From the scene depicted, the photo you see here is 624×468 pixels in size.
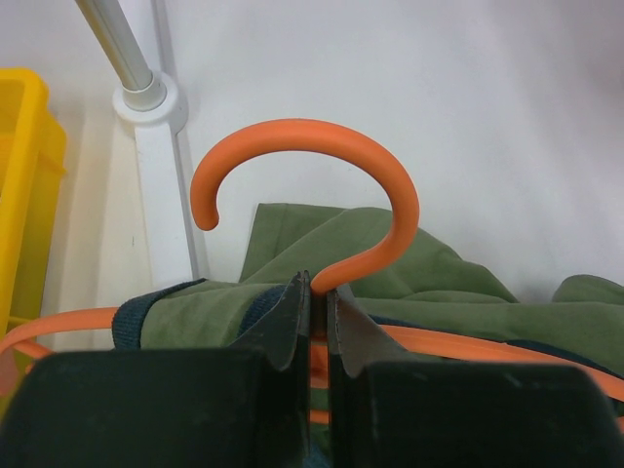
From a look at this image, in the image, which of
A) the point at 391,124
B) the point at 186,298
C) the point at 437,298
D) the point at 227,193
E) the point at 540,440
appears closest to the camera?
the point at 540,440

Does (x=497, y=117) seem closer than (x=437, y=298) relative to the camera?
No

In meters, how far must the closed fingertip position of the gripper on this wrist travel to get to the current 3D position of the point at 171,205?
0.192

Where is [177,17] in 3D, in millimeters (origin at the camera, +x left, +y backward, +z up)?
(143, -388, 224)

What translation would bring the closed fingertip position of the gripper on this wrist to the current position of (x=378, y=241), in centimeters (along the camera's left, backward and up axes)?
(-4.2, -11.7, 1.4)

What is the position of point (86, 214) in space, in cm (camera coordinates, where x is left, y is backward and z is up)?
(19.1, -31.2, 1.7)

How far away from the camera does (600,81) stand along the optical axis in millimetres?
379

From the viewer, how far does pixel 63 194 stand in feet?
1.041

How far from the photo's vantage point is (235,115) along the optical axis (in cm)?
35.0

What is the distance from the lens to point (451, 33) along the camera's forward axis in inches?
15.48

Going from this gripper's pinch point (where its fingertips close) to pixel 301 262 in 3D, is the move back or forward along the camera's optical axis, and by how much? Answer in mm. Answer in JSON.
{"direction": "forward", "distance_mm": 113}

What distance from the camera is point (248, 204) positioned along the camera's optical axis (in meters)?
0.320

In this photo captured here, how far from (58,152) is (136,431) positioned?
36.2 centimetres

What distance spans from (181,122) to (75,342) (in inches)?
7.81

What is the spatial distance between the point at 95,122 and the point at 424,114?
303 mm

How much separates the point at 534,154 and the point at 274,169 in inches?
9.38

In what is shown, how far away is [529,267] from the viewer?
1.015 ft

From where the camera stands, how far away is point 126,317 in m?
0.145

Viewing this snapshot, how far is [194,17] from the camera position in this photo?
1.274 ft

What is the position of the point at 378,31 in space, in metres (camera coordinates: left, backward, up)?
(-0.064, -0.390, 0.209)

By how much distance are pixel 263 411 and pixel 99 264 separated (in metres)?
0.306

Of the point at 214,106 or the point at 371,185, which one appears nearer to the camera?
the point at 371,185

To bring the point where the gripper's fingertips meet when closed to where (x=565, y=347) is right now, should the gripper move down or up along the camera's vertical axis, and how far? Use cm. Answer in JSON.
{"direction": "down", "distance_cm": 4.9}

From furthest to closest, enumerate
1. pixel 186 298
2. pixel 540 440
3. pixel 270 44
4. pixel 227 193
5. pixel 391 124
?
pixel 270 44, pixel 391 124, pixel 227 193, pixel 186 298, pixel 540 440

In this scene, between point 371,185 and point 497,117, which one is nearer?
point 371,185

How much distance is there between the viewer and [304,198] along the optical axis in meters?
0.324

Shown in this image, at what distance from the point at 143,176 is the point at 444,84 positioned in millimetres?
290
